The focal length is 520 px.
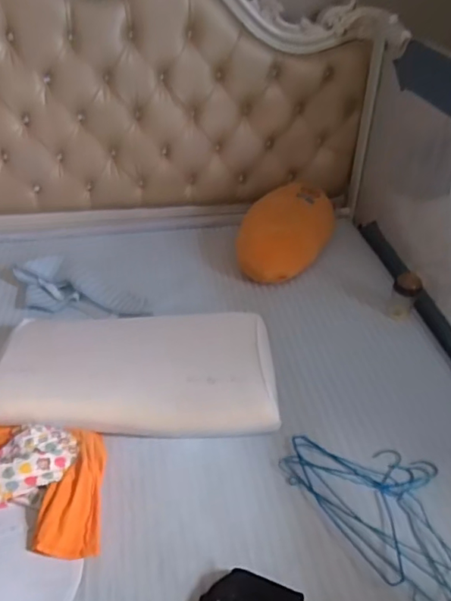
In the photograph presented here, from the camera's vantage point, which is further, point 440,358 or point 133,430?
point 440,358

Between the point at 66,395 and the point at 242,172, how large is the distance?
107.4 cm

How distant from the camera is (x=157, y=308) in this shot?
1531 millimetres

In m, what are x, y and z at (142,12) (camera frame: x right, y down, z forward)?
(-0.246, -0.836, 1.602)

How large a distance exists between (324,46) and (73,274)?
3.489 ft

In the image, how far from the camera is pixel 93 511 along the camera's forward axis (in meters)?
0.947

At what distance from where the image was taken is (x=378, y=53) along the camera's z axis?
1654 millimetres

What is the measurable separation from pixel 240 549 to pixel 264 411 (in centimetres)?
31.9

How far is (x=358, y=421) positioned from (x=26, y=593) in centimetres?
78.0

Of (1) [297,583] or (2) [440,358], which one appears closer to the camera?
(1) [297,583]

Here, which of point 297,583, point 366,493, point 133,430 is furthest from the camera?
point 133,430

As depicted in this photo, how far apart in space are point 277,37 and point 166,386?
116.7 cm

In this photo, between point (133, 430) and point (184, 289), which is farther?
point (184, 289)

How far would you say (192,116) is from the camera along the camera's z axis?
1.788m

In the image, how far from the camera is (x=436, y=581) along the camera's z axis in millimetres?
901

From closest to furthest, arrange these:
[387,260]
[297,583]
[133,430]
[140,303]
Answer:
[297,583], [133,430], [140,303], [387,260]

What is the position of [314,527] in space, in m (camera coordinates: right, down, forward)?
(0.175, 0.446, 0.998)

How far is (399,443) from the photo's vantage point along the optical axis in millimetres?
1158

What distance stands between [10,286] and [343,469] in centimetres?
112.3

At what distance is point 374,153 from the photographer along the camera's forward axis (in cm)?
182.7

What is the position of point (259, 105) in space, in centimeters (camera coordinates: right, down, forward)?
(11.1, -64.0, 180.2)

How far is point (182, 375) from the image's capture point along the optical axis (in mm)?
1235

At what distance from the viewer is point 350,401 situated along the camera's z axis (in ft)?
4.166
